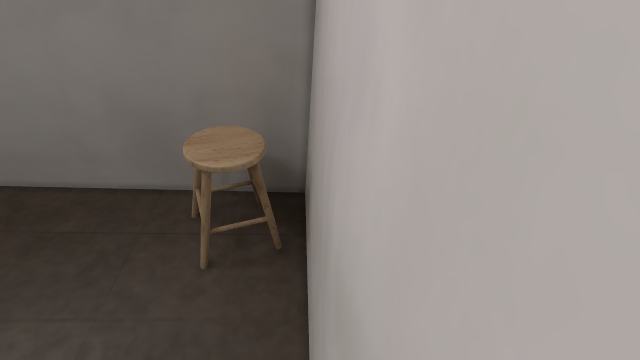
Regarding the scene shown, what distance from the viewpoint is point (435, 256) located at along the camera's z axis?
16.2 cm

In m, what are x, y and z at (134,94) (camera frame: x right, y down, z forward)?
(-0.763, -0.352, 1.376)

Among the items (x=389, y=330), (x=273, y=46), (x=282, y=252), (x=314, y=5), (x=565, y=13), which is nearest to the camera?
(x=565, y=13)

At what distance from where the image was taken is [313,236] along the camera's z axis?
102.8 centimetres

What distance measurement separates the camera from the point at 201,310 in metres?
1.175

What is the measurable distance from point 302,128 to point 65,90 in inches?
38.24

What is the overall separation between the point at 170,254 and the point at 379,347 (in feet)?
4.246

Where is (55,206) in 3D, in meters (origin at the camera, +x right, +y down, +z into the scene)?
(-1.210, 0.121, 1.530)

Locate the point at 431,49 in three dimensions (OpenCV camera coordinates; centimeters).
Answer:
(5.8, -6.7, 17.2)

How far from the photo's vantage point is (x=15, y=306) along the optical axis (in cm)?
113.9

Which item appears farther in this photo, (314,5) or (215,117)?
(215,117)

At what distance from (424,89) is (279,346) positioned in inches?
43.54

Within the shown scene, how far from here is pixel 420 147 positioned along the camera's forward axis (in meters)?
0.184

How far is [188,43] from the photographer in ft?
4.157

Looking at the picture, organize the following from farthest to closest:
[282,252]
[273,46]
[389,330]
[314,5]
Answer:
[282,252]
[273,46]
[314,5]
[389,330]

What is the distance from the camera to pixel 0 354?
1.016m

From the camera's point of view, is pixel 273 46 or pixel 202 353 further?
pixel 273 46

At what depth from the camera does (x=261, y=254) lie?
1393 millimetres

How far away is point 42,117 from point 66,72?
0.863 feet

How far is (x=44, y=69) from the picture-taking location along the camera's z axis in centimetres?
129.8

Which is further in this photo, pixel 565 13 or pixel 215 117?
pixel 215 117

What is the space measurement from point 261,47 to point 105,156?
90.2 centimetres

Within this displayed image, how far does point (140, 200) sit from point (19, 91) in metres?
0.627
